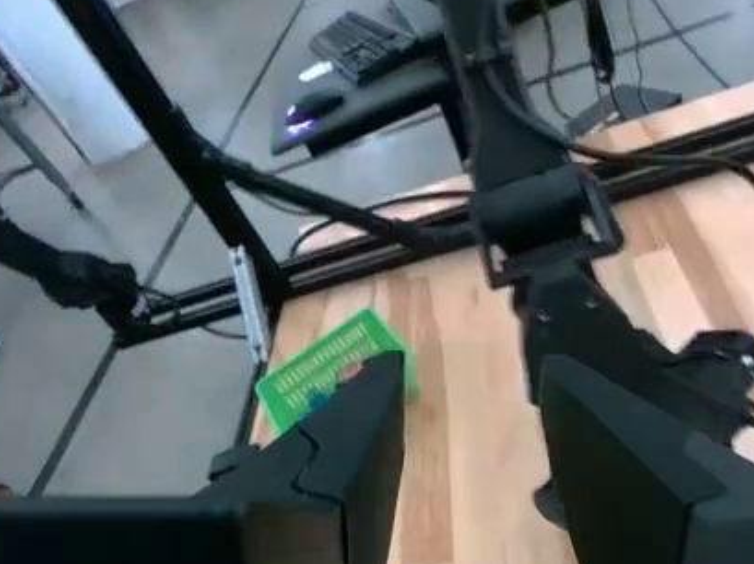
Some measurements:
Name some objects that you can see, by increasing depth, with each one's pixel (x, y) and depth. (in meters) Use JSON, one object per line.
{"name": "green plastic basket", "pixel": [312, 375], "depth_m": 0.669}
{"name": "black computer mouse", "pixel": [312, 105], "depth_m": 1.148}
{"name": "black keyboard", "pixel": [362, 48], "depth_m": 1.258}

